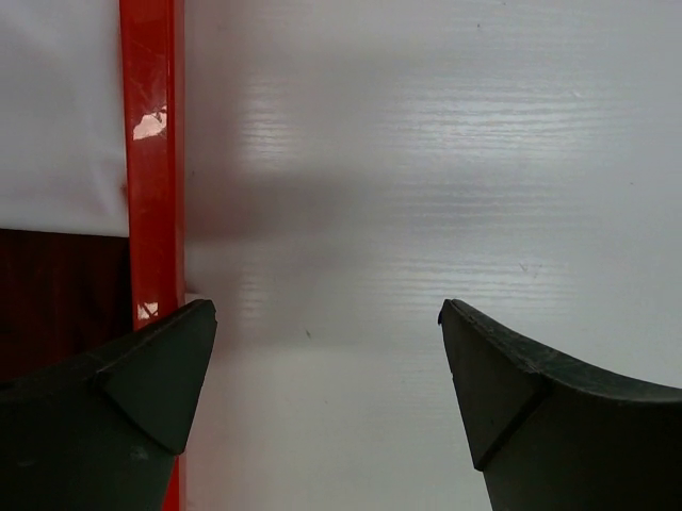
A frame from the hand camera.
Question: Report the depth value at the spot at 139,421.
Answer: 9.4 centimetres

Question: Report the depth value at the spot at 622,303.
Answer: 23.4 centimetres

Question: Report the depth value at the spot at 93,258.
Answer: 17.3 centimetres

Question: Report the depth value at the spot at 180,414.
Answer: 11.8 centimetres

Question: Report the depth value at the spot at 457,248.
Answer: 21.6 centimetres

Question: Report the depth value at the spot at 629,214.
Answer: 21.7 centimetres

